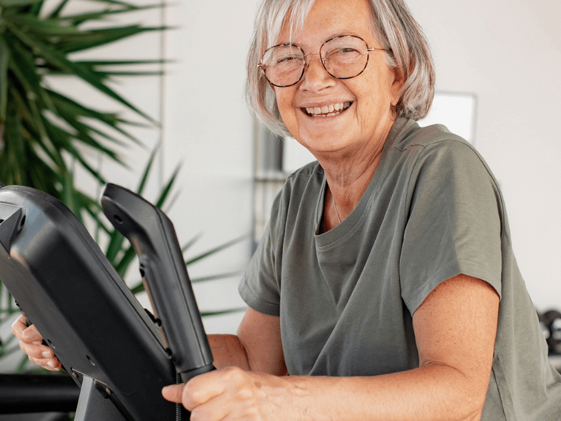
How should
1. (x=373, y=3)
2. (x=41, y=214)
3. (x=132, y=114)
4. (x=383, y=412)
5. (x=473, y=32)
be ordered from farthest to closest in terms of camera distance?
(x=473, y=32) > (x=132, y=114) > (x=373, y=3) > (x=383, y=412) > (x=41, y=214)

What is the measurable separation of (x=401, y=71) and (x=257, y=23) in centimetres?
30

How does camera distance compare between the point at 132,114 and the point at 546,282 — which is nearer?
the point at 132,114

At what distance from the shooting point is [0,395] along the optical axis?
1161 mm

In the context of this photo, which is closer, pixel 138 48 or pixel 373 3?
pixel 373 3

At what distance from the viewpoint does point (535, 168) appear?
11.3 feet

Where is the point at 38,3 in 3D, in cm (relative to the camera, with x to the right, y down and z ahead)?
(-96, -82, 231)

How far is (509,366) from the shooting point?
86cm

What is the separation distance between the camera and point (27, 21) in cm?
217

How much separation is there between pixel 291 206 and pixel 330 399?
2.10ft

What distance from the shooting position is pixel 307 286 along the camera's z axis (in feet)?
3.75

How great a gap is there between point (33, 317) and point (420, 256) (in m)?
0.51

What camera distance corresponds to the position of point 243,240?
9.91ft

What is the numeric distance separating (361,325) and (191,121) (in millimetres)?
2120

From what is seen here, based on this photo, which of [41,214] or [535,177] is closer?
[41,214]

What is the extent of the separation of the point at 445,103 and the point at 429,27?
43 cm

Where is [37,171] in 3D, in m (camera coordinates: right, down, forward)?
(-0.92, -0.15, 2.22)

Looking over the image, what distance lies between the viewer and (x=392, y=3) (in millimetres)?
1077

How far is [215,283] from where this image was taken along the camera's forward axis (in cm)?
298

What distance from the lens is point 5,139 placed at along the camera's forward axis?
7.12 feet

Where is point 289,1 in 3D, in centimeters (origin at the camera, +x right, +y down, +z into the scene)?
(2, -38, 107)

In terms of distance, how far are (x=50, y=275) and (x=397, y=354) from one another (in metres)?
0.55

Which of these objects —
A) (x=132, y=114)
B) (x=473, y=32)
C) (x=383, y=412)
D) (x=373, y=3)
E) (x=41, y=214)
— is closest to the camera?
(x=41, y=214)
